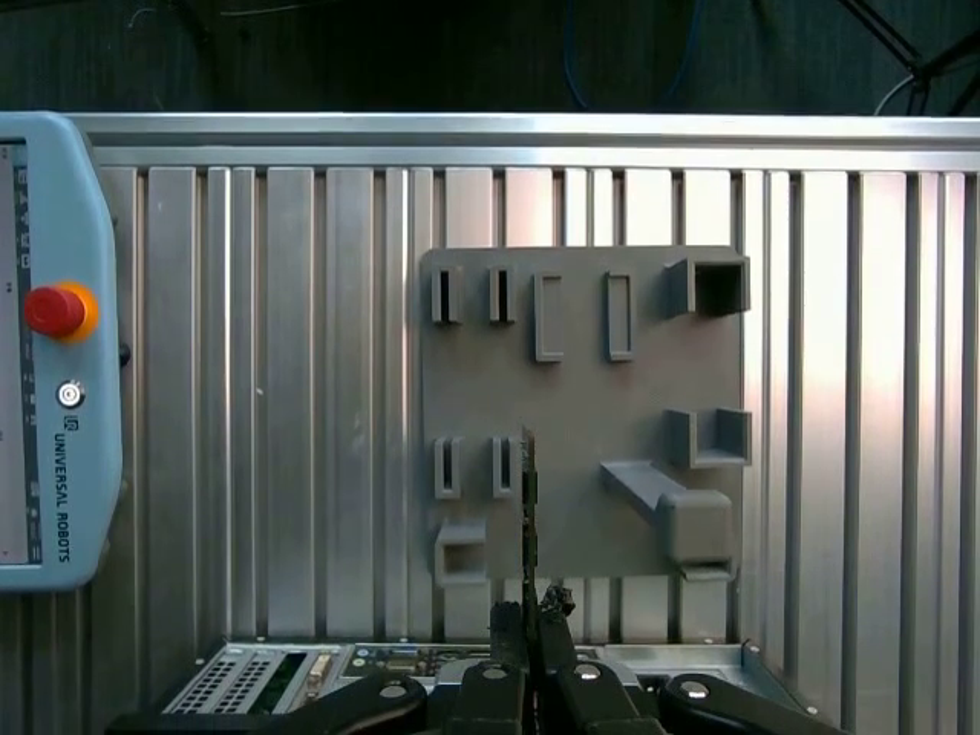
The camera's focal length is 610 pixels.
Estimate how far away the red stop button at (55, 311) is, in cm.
35.4
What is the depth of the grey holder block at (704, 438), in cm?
36.6
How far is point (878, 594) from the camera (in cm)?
40.3
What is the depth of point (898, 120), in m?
0.400
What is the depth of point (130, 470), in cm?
40.0
